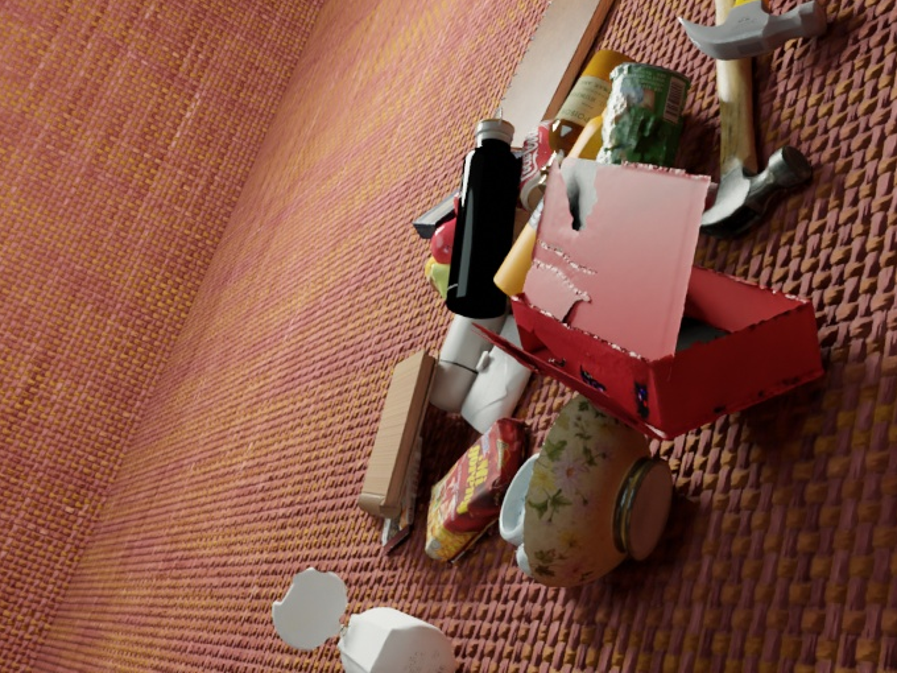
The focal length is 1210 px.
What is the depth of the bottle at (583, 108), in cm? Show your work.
Edges: (616, 51), (555, 153)
Real span across the line of sight ≈ 12.0 cm
Span in the image = √((616 - 555)² + (153 - 51)²) = 119 px
Distance = focal length · real span / span in the image = 1210 · 12.0 / 119 = 122.0 cm
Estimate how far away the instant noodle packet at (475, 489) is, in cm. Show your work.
Edges: (527, 433), (423, 548)
Real span across the line of sight ≈ 14.3 cm
Span in the image = √((527 - 423)² + (548 - 433)²) = 155 px
Distance = focal length · real span / span in the image = 1210 · 14.3 / 155 = 111.6 cm
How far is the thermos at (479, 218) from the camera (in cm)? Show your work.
Edges: (496, 118), (476, 320)
Real span across the line of sight ≈ 21.2 cm
Span in the image = √((496 - 476)² + (320 - 118)²) = 203 px
Distance = focal length · real span / span in the image = 1210 · 21.2 / 203 = 126.4 cm
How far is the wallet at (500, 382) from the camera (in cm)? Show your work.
Edges: (514, 321), (465, 420)
Real span across the line of sight ≈ 11.0 cm
Span in the image = √((514 - 465)² + (420 - 321)²) = 110 px
Distance = focal length · real span / span in the image = 1210 · 11.0 / 110 = 121.0 cm
